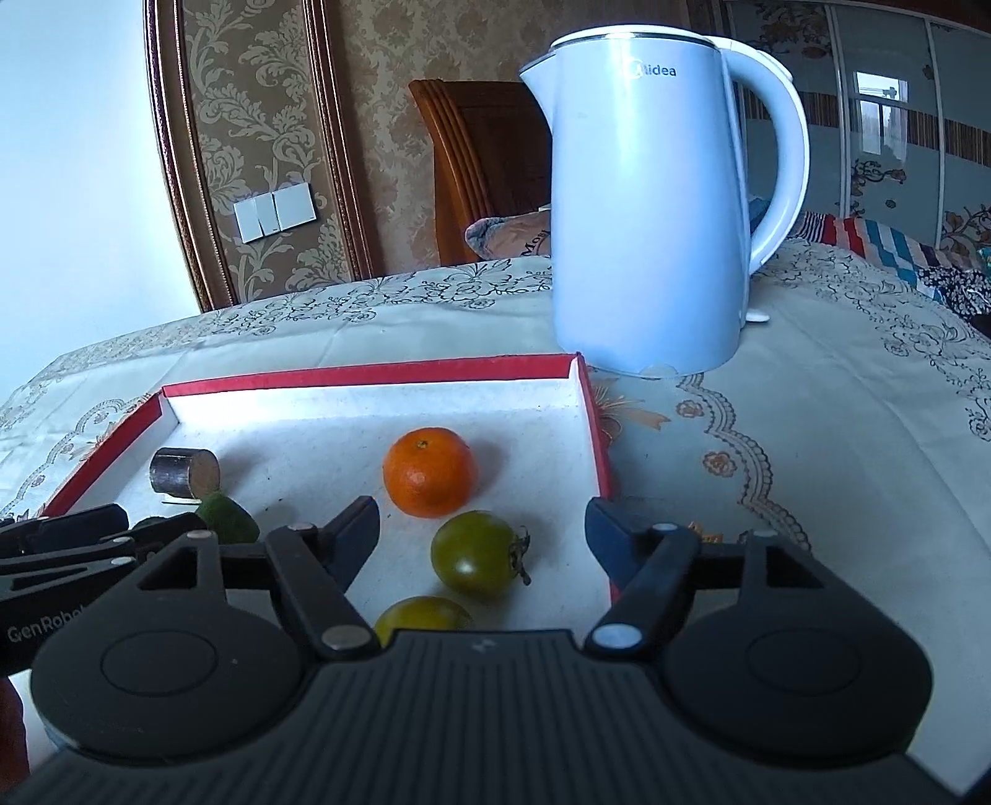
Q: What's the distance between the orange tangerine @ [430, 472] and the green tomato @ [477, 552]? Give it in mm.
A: 49
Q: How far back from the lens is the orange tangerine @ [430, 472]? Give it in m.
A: 0.194
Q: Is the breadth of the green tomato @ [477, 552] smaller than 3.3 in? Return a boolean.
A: true
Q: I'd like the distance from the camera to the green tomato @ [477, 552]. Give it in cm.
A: 15.5
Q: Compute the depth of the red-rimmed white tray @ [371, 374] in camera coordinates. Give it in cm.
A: 28.1
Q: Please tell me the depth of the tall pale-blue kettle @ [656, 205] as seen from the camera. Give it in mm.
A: 253
